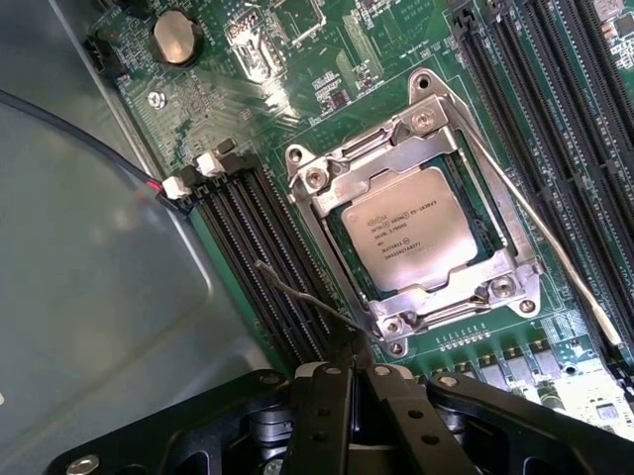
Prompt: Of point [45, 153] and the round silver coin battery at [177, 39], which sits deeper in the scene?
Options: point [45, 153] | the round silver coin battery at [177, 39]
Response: the round silver coin battery at [177, 39]

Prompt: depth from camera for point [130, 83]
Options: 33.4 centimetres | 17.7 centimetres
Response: 17.7 centimetres

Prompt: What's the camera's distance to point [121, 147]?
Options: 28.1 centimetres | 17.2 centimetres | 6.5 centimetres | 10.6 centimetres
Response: 17.2 centimetres

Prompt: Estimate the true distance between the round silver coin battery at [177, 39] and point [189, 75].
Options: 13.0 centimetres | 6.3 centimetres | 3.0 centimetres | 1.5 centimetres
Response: 1.5 centimetres

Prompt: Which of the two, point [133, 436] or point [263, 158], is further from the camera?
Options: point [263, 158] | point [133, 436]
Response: point [263, 158]

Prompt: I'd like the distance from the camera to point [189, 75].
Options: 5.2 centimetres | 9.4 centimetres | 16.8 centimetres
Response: 16.8 centimetres

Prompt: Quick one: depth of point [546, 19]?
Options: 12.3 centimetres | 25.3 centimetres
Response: 12.3 centimetres

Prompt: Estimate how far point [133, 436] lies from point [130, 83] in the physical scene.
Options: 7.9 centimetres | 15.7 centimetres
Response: 15.7 centimetres

